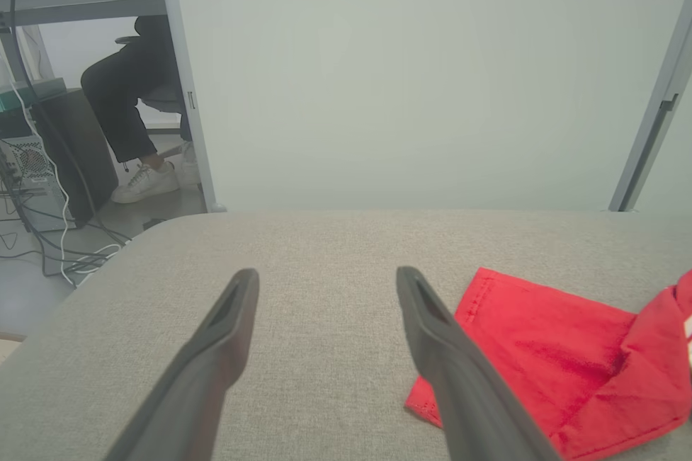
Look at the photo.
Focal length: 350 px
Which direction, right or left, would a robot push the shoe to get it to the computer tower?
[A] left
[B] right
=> [A] left
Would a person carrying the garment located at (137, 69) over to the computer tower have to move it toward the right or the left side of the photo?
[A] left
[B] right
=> [A] left
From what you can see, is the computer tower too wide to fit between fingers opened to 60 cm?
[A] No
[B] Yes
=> [A] No
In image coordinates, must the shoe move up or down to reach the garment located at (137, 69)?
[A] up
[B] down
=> [A] up
